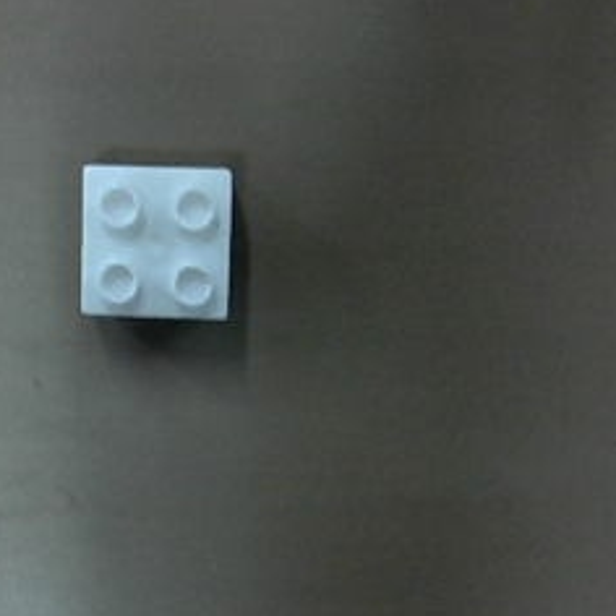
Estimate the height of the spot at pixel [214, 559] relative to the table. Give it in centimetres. Its height is 0.0cm.
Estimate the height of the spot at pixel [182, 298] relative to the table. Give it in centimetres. It's 1.8cm up.
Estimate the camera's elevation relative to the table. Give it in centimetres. The camera is at 29.0cm.
